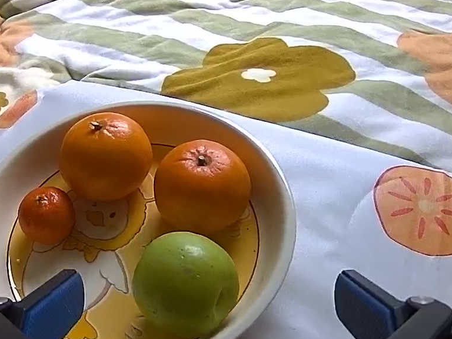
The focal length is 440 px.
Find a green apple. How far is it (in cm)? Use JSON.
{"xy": [186, 284], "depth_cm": 20.3}
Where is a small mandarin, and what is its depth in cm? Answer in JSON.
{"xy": [46, 215], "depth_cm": 25.2}
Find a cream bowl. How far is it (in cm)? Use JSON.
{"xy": [277, 187], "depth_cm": 25.7}
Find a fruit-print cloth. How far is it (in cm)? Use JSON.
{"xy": [406, 281], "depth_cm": 24.6}
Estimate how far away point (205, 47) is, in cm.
77.1
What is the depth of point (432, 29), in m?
0.777
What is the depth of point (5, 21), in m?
0.897
